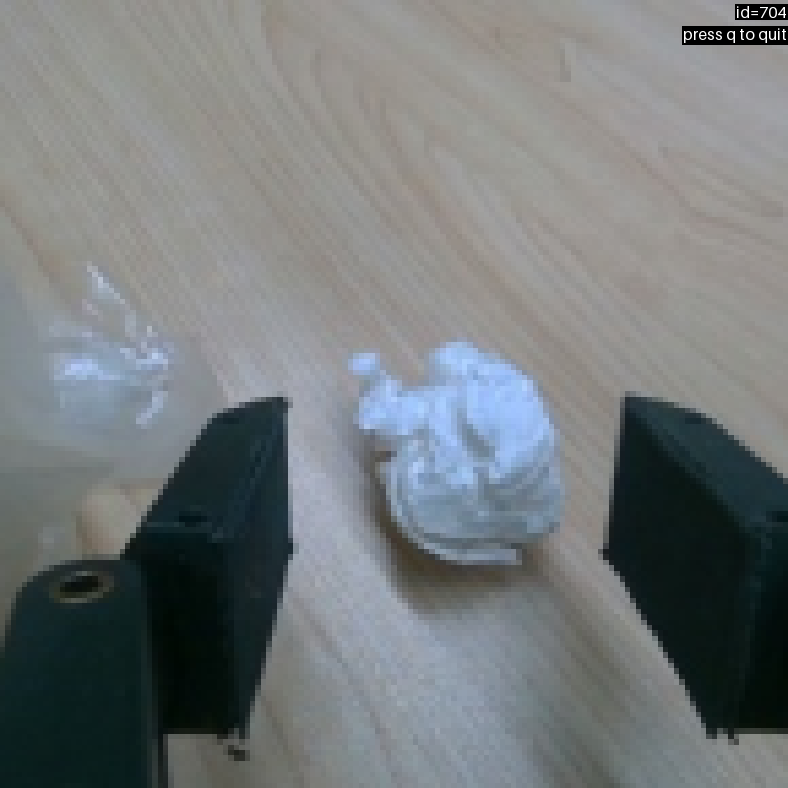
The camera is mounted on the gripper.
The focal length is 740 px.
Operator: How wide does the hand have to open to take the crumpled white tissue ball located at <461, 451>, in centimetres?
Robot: Just about 2.9cm.
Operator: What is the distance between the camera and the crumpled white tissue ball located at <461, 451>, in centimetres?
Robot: Somewhere near 11.8cm.
